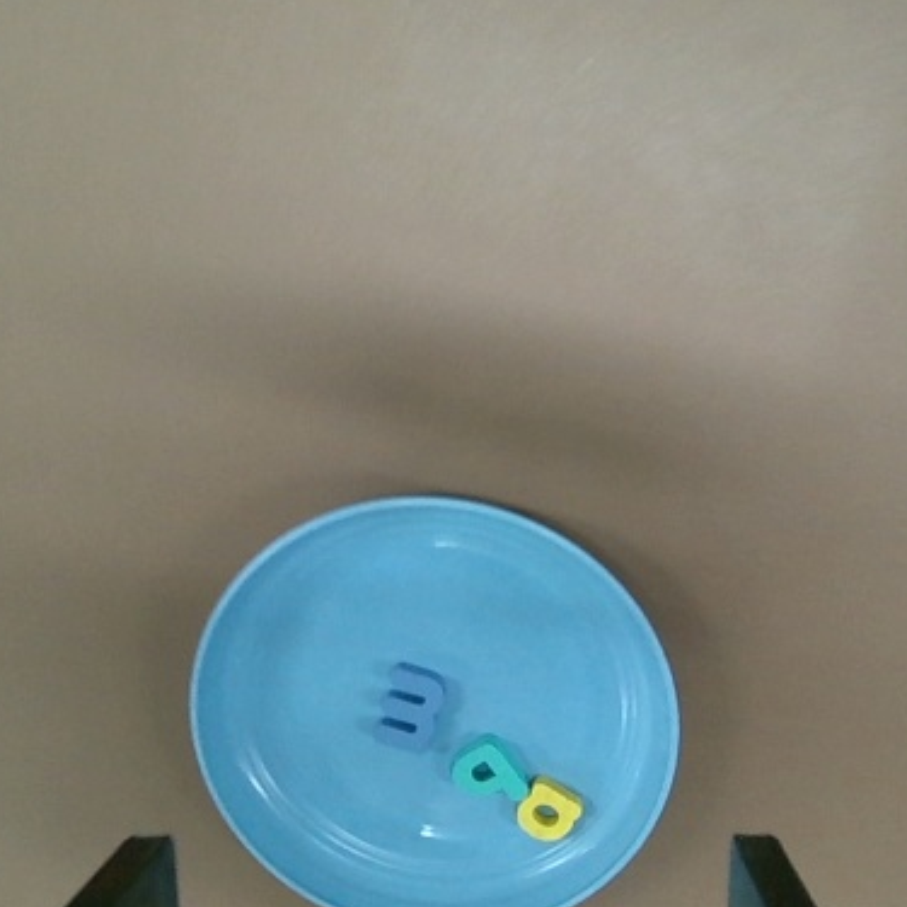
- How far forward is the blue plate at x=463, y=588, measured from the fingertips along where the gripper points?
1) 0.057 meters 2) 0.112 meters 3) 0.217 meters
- 3
